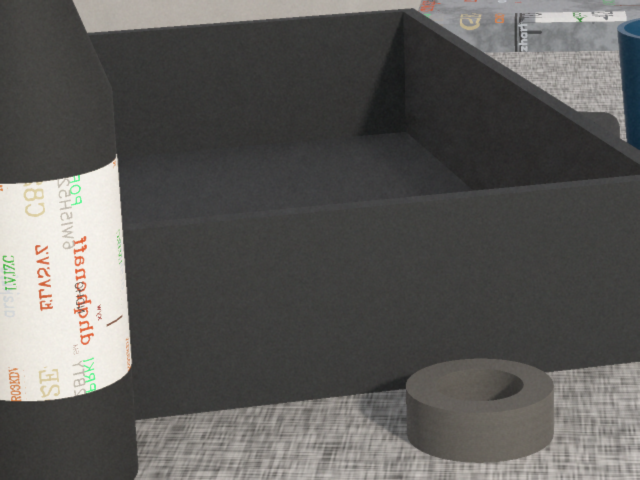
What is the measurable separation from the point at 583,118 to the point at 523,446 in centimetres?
21.3

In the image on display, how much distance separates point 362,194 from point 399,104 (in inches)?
5.37

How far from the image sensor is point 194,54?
1.086m

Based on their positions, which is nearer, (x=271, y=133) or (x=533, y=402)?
(x=533, y=402)

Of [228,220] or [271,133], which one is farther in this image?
[271,133]

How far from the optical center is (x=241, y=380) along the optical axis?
0.724 metres

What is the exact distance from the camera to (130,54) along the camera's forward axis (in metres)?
1.078

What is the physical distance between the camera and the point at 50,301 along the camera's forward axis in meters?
0.625

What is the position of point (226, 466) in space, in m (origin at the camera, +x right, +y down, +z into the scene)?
(-0.033, 0.080, 0.675)

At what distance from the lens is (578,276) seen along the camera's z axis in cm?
74.3

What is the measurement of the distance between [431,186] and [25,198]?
42.5cm

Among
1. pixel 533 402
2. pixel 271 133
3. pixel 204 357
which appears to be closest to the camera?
pixel 533 402

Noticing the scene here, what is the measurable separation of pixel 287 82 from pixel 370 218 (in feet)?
1.299

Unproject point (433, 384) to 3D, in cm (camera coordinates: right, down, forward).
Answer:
(4.1, 5.3, 69.2)

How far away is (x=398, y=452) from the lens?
2.236ft

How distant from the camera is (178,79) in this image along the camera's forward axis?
3.569 ft

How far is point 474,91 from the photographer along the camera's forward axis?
97.8cm

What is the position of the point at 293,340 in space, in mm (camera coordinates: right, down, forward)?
(-10, 38, 724)

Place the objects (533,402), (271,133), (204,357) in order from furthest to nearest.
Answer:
(271,133) → (204,357) → (533,402)

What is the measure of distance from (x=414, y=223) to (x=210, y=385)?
9.9 cm

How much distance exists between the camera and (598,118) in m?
0.978

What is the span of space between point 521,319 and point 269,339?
100 millimetres

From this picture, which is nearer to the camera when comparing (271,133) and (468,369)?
(468,369)
